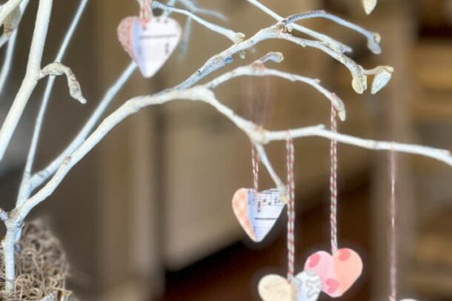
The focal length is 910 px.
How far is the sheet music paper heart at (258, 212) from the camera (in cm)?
51.5
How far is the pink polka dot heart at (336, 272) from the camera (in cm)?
53.2
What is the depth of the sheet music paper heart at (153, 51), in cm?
47.6
